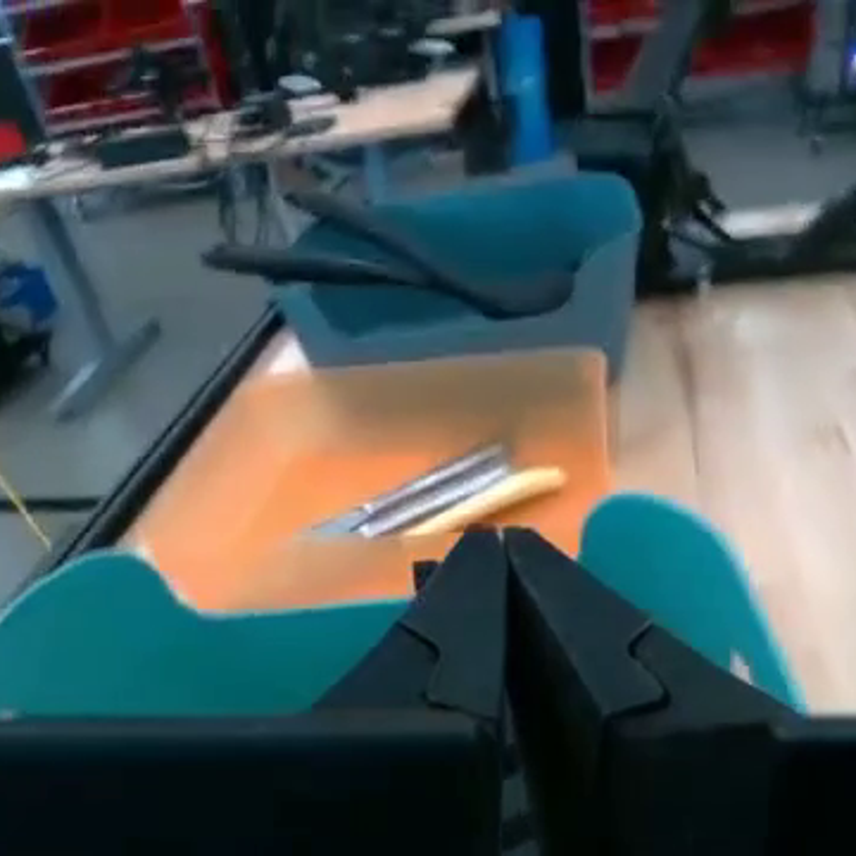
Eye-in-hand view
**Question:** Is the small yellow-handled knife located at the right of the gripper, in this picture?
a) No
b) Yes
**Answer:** b)

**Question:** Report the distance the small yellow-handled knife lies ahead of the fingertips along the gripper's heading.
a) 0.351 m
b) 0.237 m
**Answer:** a)

